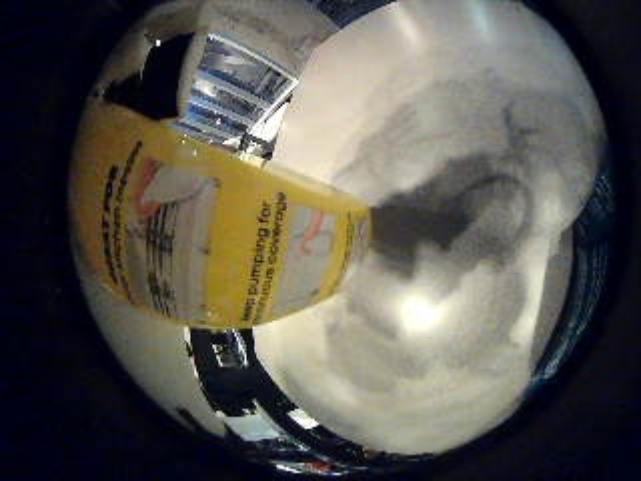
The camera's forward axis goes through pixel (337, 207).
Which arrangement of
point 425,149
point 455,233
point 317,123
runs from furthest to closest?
point 317,123, point 425,149, point 455,233

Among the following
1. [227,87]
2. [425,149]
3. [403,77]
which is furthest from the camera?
[227,87]

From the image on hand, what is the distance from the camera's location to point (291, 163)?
244 mm

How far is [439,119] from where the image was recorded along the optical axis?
96mm

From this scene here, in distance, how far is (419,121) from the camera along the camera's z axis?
0.108 metres

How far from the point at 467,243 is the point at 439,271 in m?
0.025

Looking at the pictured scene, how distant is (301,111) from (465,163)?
0.973 feet

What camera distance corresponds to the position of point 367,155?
13.9 cm

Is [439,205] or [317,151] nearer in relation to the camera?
[439,205]

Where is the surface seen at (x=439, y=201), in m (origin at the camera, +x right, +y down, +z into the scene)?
(0.066, 0.000, 0.089)

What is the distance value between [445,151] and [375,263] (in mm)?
99

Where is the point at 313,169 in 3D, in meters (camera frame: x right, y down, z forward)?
(-0.036, -0.042, 0.196)

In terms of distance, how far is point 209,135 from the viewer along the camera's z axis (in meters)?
3.125

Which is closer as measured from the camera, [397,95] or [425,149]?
[425,149]

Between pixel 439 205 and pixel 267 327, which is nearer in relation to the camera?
pixel 439 205

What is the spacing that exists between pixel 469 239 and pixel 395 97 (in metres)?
0.141

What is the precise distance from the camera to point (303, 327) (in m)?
0.149

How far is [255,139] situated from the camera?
107.9 cm

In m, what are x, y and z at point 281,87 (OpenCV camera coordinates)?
(-0.975, -1.873, 2.005)

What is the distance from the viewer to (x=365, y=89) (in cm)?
15.9

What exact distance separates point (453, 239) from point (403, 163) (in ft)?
0.220

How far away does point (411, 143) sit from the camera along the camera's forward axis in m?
0.111

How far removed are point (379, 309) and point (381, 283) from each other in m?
0.022
